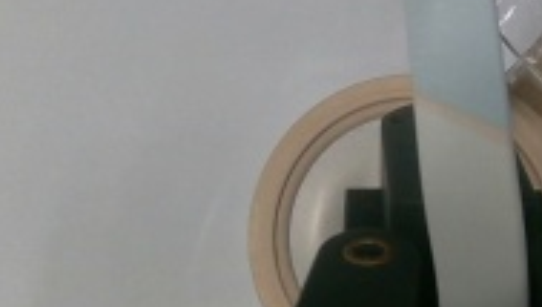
How far do you reckon point x=104, y=30 is from the tape roll at x=282, y=185?
=> 0.146 m.
How far away does the tape roll at x=282, y=185 sit from the point where this was shot?
=> 0.152 m.
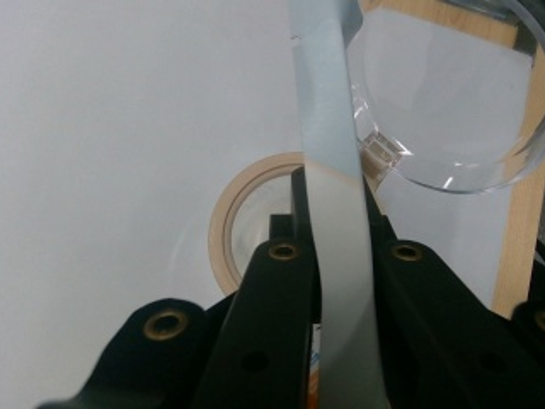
How far do you reckon point x=239, y=108 is from the pale blue-grey tape strip at x=331, y=111?
=> 0.194 m.
How far away does the pale blue-grey tape strip at x=331, y=111 sit from the point where this was shot?
=> 0.092 m.
